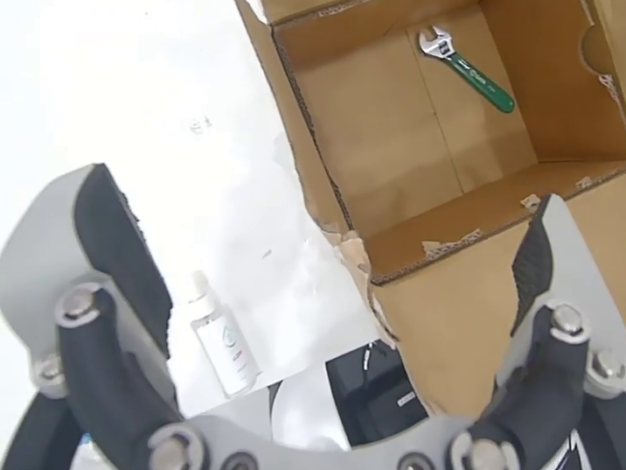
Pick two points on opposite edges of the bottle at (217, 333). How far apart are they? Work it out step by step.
Physical size ≈ 4.5 cm
Edges: (199, 343), (237, 323)
Apparent size = √((237 − 199)² + (343 − 323)²) = 43 px
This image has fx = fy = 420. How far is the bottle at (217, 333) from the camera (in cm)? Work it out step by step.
Distance from the camera = focal length × physical size / apparent size = 420 × 4.5 / 43 = 44.0 cm
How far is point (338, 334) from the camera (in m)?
0.513
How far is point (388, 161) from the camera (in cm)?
51.3
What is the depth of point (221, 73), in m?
0.487
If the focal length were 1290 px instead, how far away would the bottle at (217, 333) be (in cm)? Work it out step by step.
Distance from the camera = focal length × physical size / apparent size = 1290 × 4.5 / 43 = 135.0 cm
